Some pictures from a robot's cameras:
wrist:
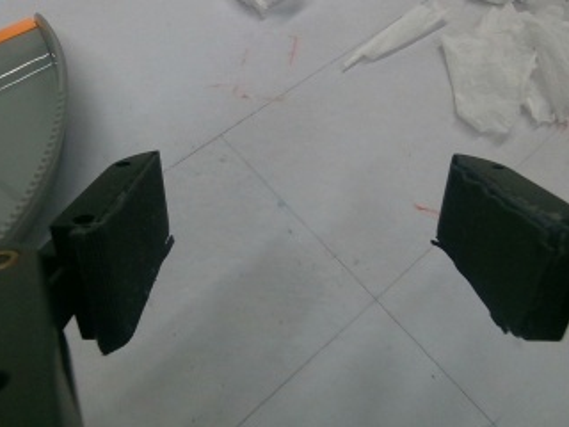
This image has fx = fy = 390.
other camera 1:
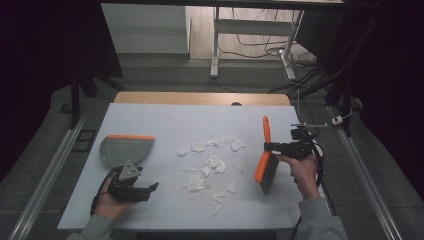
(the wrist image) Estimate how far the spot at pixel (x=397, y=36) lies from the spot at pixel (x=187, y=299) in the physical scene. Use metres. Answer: 0.157 metres.
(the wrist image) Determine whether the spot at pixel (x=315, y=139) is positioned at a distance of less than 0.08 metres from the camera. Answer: No.
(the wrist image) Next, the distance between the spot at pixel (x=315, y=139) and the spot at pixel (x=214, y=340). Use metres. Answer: 0.090 metres.
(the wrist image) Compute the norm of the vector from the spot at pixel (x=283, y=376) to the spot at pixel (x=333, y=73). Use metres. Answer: 0.133 metres.
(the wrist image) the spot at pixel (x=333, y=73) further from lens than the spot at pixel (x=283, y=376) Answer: Yes.
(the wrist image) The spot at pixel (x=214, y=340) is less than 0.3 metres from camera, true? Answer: Yes.
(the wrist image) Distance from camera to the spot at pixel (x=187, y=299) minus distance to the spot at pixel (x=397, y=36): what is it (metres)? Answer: -0.054 metres.
